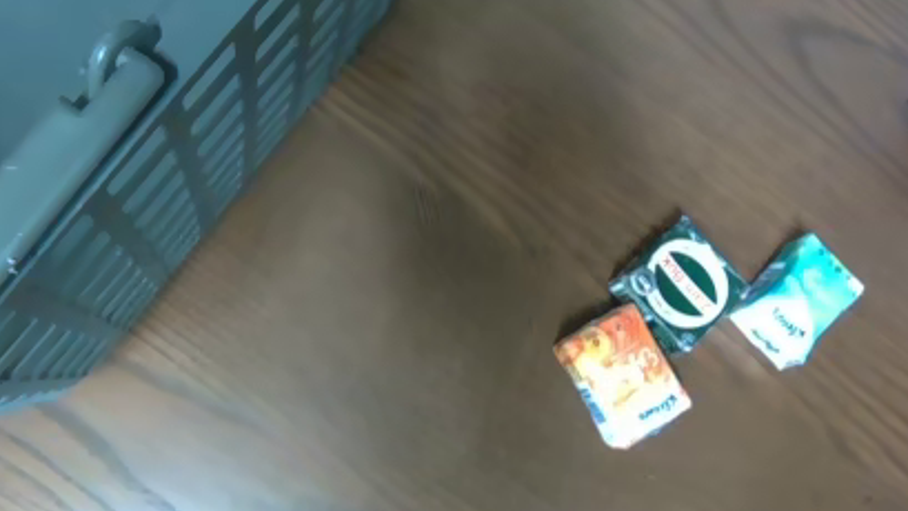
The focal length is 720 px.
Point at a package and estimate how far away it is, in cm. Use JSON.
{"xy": [613, 358], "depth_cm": 42.9}
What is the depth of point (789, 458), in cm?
47.3
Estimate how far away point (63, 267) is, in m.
0.240
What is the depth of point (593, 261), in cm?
46.8
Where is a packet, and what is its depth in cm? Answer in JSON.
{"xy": [804, 292], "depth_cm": 45.1}
